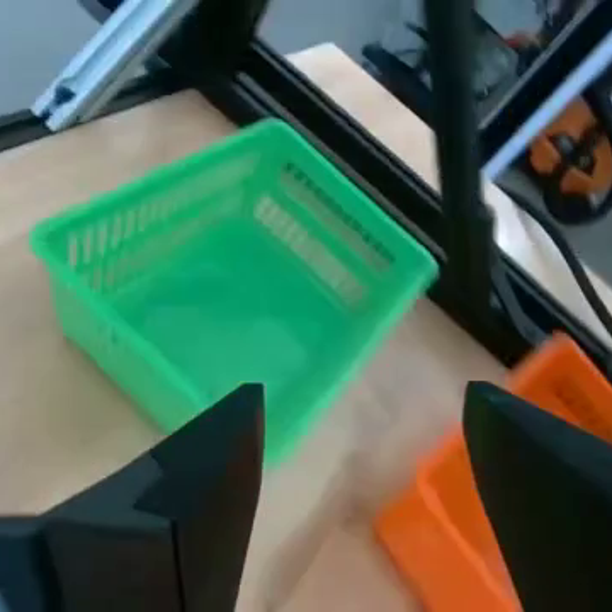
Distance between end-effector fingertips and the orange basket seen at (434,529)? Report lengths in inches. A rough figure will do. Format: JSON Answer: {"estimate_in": 4}
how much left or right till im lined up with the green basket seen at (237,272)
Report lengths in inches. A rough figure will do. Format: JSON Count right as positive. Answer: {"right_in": -2}
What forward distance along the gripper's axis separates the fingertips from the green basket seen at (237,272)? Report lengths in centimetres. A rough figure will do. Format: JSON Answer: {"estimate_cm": 17}
